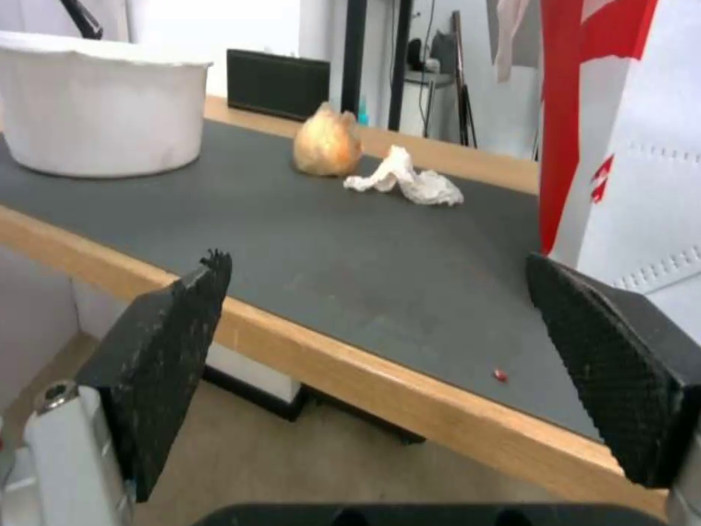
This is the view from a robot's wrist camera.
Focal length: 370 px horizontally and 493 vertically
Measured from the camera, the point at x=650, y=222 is 20.7 cm away.
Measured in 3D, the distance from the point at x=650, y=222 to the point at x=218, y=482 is 108.3 cm.
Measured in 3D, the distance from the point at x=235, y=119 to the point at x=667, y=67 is 68.6 cm.
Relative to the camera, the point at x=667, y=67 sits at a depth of 19.4 cm.
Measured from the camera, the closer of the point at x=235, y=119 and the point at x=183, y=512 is the point at x=235, y=119.
